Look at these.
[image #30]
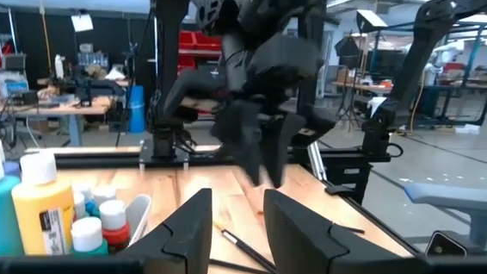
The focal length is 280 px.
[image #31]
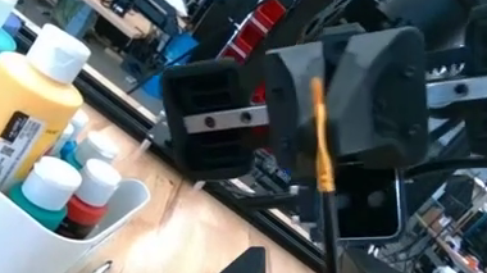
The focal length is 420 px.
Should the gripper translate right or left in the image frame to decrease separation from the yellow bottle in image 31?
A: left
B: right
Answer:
A: left
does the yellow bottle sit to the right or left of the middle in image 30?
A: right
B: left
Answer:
B: left
